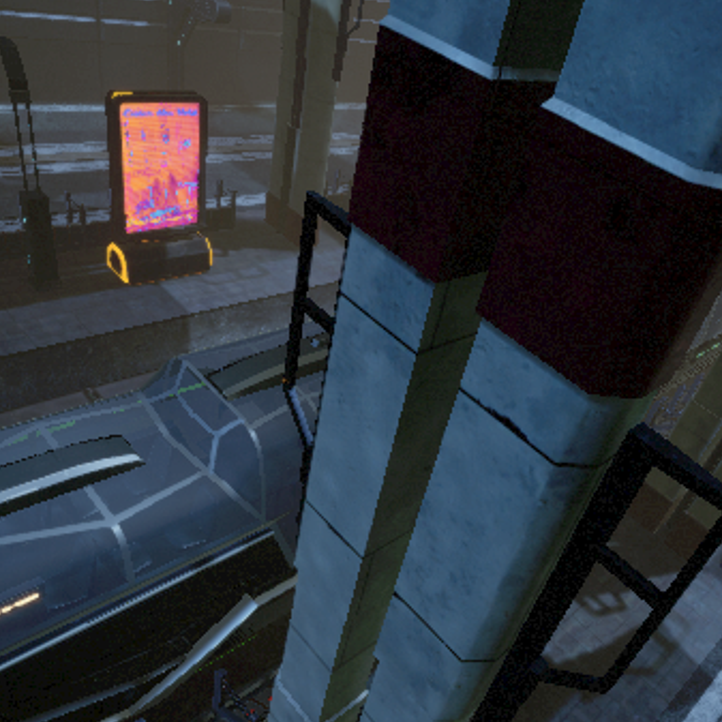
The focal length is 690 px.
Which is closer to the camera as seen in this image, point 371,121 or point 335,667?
point 371,121

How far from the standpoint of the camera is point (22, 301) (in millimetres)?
18831

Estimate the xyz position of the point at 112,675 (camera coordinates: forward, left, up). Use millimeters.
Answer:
(9350, 3225, -4229)

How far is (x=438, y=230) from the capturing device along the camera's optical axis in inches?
150

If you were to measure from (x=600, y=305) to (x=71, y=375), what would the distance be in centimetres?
1670

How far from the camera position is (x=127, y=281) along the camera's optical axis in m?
20.1

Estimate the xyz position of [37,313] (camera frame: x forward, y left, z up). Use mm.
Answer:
(18501, 7733, 1014)

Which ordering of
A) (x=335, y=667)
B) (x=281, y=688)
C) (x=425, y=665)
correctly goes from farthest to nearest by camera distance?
1. (x=281, y=688)
2. (x=335, y=667)
3. (x=425, y=665)

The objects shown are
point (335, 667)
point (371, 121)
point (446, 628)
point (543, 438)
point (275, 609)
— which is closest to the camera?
point (543, 438)

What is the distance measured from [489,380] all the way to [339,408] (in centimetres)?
153

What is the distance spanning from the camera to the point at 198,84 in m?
32.9

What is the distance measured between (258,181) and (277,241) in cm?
474

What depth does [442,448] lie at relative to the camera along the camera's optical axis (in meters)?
4.31

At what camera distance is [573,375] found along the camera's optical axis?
3.34m

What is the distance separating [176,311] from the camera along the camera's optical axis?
19634mm

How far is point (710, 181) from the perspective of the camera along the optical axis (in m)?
2.69

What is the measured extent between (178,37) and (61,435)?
796 inches

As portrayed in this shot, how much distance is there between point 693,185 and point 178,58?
31627 mm

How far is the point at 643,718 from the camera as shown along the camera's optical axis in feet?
37.5

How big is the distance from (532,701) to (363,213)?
10492mm

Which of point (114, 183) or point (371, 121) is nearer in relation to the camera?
point (371, 121)

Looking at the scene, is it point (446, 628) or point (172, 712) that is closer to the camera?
point (446, 628)

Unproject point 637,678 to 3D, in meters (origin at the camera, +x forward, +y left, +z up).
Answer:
(12.10, -5.36, -6.16)
